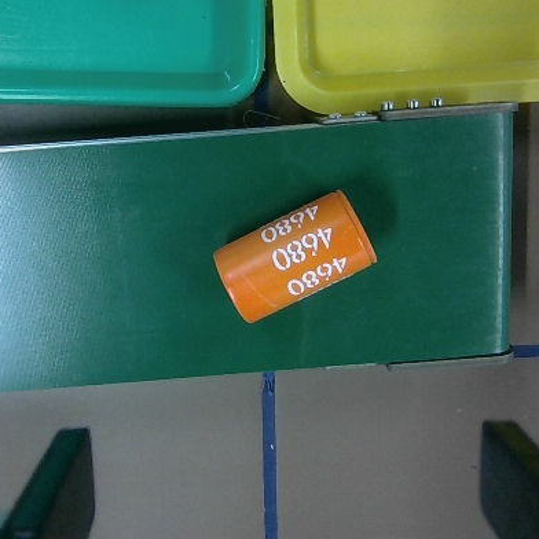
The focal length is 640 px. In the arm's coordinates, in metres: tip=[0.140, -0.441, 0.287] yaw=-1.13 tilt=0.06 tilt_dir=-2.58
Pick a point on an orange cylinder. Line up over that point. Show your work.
Orange cylinder: pixel (301, 253)
Going straight down, the gripper lands at: (255, 260)
Error right in the picture ≈ 0.026 m
Error up in the picture ≈ 0.004 m
Picture right, in the arm's axes = (cos(yaw), sin(yaw)) = (cos(-1.13), sin(-1.13)) = (0.427, -0.904)
Picture up, in the arm's axes = (-sin(yaw), cos(yaw)) = (0.904, 0.427)
Move = error right × picture right + error up × picture up = 0.026 × (0.427, -0.904) + 0.004 × (0.904, 0.427) = (0.015, -0.022) m
New position = tip + move = (0.140, -0.441) + (0.015, -0.022) = (0.155, -0.463) m
Distance to move = √(0.015² + (-0.022)²) = 0.027 m
Already lined up (within 0.02 m)? 0.027 ≥ 0.02, so no
